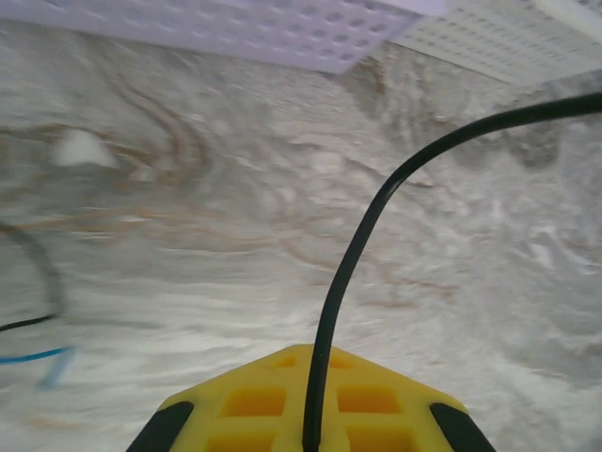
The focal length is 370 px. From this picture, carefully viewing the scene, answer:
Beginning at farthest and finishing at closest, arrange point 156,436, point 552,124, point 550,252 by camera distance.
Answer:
point 552,124, point 550,252, point 156,436

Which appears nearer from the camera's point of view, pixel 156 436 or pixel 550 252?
pixel 156 436

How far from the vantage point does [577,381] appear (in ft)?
1.052

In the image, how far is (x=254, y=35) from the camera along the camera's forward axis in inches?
7.47

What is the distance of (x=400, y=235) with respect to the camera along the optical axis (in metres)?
0.251

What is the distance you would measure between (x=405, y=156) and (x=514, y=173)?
137 mm

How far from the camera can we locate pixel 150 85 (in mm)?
187

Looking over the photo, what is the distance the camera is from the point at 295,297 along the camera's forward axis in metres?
0.204

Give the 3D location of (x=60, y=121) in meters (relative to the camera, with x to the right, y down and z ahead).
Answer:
(-0.110, -0.047, 0.164)

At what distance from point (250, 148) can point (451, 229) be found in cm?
16.4

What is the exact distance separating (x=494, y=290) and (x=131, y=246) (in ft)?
0.861

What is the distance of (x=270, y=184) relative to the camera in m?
0.210

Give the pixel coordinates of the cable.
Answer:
(328,320)

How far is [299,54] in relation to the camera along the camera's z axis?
0.703 ft

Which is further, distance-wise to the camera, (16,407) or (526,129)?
(526,129)

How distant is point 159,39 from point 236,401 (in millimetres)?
182

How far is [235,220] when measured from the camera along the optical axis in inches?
7.70

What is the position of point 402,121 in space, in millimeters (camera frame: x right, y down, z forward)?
(72, -78, 274)
